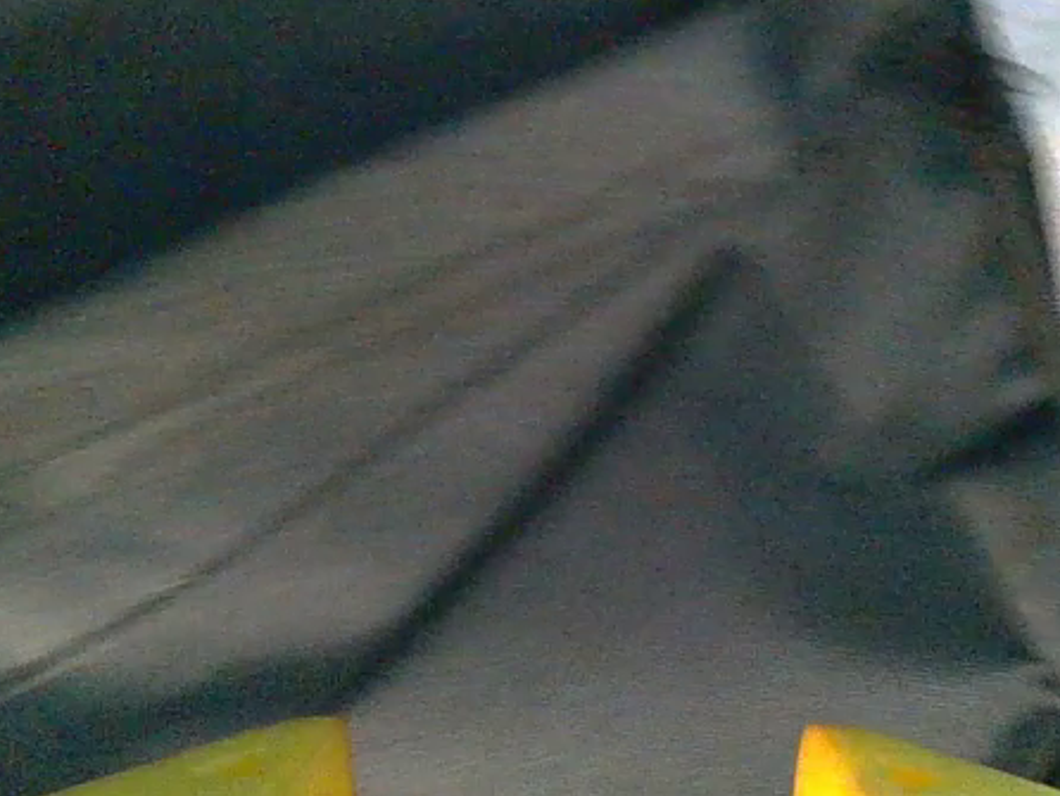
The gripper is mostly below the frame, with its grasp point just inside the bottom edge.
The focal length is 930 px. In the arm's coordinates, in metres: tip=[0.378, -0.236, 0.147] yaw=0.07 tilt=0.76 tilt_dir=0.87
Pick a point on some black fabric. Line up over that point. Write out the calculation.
Black fabric: at (633, 428)
Spot straight below the gripper: (316, 645)
Offset right in the image ≈ 0.062 m
Offset up in the image ≈ 0.040 m
Image right, in the arm's axes = (cos(yaw), sin(yaw)) = (cos(0.07), sin(0.07)) = (0.998, 0.070)
Image up, in the arm's axes = (-sin(yaw), cos(yaw)) = (-0.070, 0.998)
Move = offset right × image right + offset up × image up = 0.062 × (0.998, 0.070) + 0.040 × (-0.070, 0.998) = (0.059, 0.044) m
Goal = tip + move = (0.378, -0.236) + (0.059, 0.044) = (0.437, -0.192) m
Length of the move = √(0.059² + 0.044²) = 0.074 m
Already lined up (within 0.02 m)? 0.074 ≥ 0.02, so no
